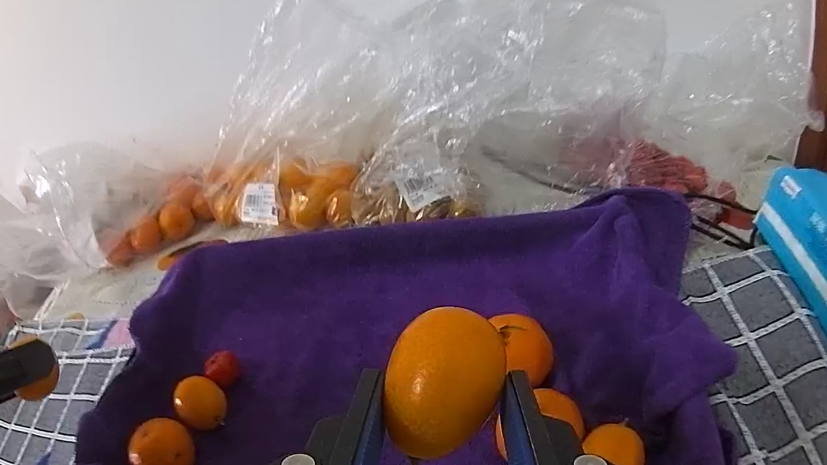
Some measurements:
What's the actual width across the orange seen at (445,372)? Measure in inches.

Around 1.2 in across.

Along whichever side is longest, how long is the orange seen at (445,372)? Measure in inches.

My estimate is 1.6 in.

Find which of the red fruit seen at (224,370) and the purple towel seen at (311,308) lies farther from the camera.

The purple towel sits farther back.

